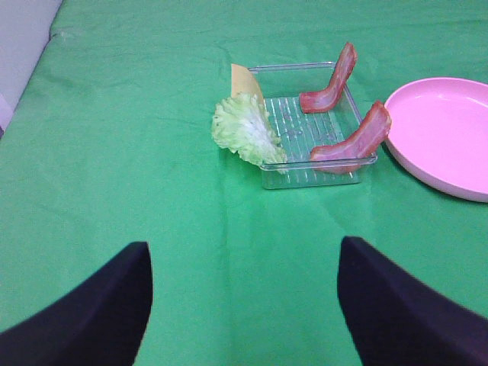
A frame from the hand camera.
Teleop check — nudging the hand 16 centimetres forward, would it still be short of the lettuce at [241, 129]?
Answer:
Yes
